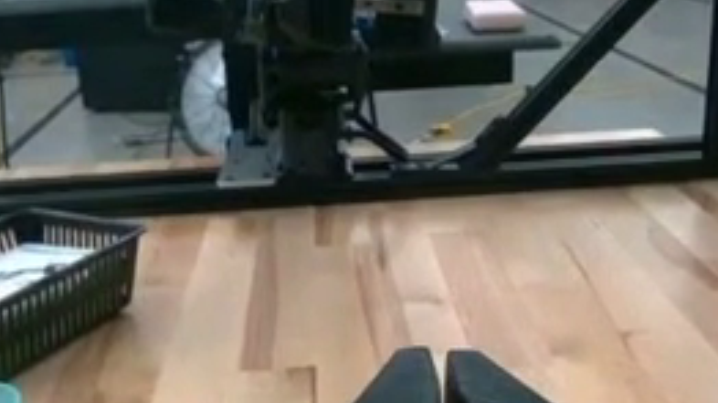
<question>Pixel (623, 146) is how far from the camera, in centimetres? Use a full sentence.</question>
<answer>Seen from the camera, pixel (623, 146) lies at a depth of 81.7 centimetres.</answer>
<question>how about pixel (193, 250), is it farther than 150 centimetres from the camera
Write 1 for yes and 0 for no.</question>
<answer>0</answer>
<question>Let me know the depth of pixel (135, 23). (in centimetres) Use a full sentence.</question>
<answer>Pixel (135, 23) is at a depth of 105.8 centimetres.</answer>
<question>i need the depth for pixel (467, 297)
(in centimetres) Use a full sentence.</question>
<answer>The distance between the lens and pixel (467, 297) is 59.2 centimetres.</answer>
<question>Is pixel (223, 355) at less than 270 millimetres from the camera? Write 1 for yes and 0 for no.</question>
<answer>0</answer>
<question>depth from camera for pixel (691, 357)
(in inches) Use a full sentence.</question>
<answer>Pixel (691, 357) lies at roughly 20.1 inches from the camera.</answer>
